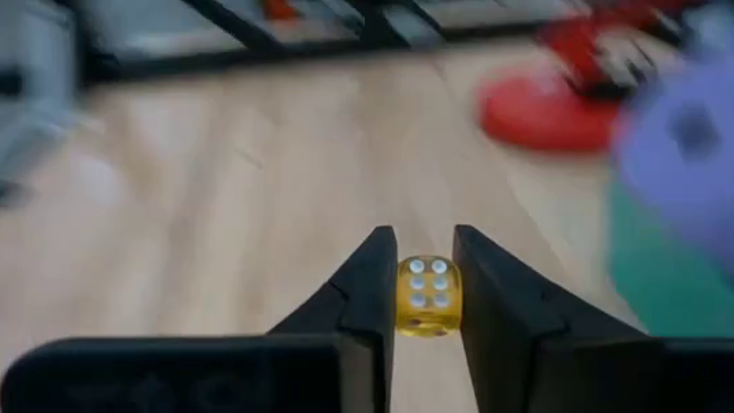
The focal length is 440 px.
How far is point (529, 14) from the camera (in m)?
0.619
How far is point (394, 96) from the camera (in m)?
0.470
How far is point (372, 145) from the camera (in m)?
0.392
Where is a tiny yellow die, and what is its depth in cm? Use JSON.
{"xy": [427, 296], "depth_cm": 9.1}
